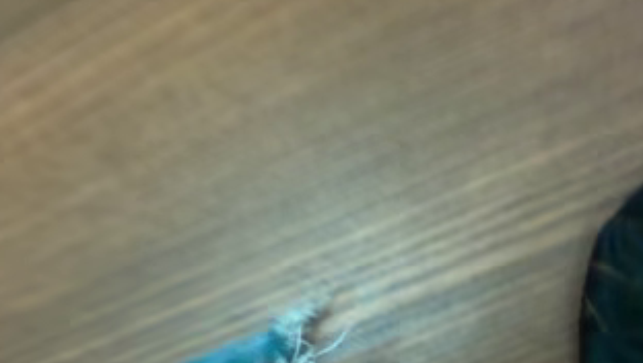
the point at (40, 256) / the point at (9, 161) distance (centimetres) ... 4.3
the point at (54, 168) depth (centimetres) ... 26.0
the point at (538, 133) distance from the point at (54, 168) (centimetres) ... 18.1
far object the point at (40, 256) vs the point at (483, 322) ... point at (40, 256)
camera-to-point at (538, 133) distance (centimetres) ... 23.1
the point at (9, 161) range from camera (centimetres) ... 26.4
